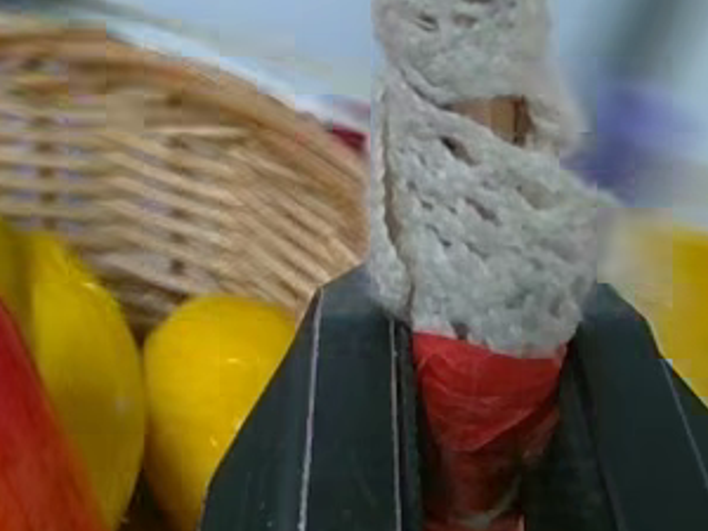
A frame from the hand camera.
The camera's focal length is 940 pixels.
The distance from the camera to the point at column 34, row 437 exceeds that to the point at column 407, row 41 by 5.6 cm.
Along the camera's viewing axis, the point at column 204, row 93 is 23.4 cm out.
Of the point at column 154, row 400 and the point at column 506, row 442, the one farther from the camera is the point at column 154, row 400.
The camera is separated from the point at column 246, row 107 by 23.1 cm.
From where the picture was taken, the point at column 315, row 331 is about 7.1 cm away.
